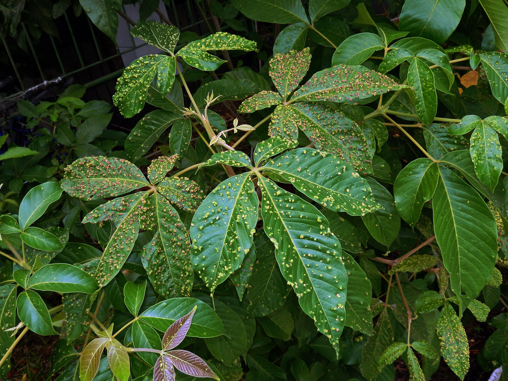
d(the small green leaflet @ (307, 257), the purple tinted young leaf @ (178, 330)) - 10.9 centimeters
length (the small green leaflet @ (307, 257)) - 13.9 centimeters
